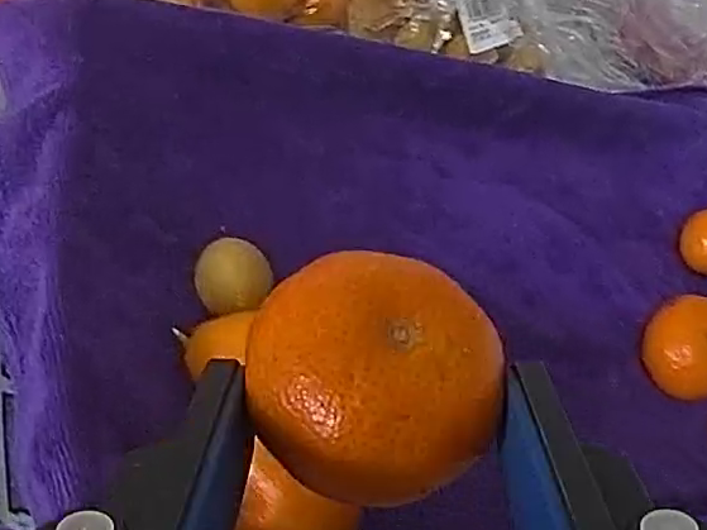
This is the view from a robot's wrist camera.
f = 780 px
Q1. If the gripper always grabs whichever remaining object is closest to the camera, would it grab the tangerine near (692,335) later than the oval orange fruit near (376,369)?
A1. yes

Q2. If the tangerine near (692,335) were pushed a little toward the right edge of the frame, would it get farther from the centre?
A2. yes

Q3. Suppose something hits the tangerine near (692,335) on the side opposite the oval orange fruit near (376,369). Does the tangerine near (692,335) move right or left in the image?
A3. left

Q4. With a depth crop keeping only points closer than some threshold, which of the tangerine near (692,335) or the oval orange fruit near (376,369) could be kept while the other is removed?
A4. the oval orange fruit

